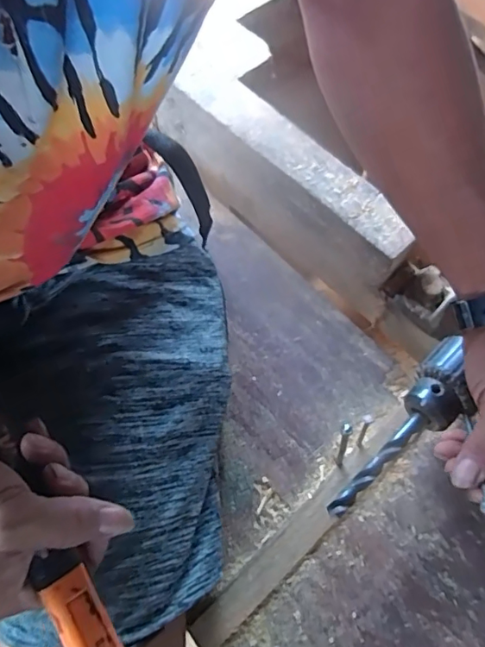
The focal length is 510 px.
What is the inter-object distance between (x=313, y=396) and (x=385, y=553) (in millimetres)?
141

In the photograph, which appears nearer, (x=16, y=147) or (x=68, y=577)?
(x=16, y=147)

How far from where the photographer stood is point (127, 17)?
0.21 meters

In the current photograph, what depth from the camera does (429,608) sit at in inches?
15.48

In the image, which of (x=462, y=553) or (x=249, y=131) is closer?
(x=462, y=553)

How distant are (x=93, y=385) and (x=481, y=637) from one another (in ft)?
1.14

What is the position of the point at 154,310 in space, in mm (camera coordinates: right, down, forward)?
(-67, -10, 387)

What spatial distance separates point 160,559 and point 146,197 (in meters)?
0.25

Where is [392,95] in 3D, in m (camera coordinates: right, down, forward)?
(0.095, -0.144, 0.320)

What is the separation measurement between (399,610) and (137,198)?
1.217ft

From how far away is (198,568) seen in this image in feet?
1.21

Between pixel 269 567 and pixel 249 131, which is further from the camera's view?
pixel 249 131

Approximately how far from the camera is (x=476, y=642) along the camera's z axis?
0.38 metres

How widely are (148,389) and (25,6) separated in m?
0.24

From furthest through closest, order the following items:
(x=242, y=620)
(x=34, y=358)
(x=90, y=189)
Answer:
(x=242, y=620) → (x=34, y=358) → (x=90, y=189)

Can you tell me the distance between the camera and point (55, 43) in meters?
0.20

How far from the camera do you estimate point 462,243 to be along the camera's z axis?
0.34 meters

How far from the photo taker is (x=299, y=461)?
0.44m

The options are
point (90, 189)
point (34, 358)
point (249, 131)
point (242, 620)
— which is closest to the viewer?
point (90, 189)

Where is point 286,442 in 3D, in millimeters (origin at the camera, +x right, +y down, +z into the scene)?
(38, 105, 447)

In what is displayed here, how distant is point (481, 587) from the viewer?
40.0 cm

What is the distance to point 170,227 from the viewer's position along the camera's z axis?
0.40 metres

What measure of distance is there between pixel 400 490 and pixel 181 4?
38.5 centimetres
